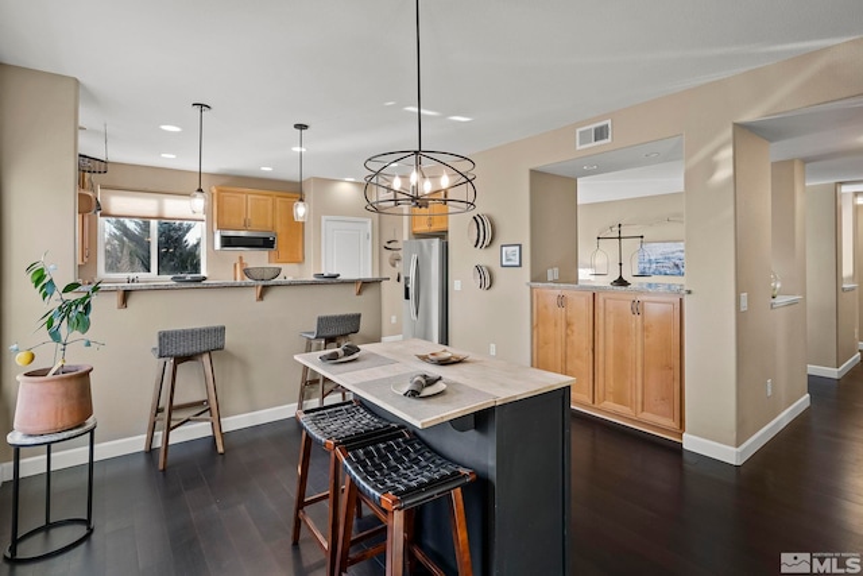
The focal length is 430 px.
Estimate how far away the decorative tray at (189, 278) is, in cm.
348.6
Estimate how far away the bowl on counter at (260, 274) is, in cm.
362.9
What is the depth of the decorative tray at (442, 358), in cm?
211.7
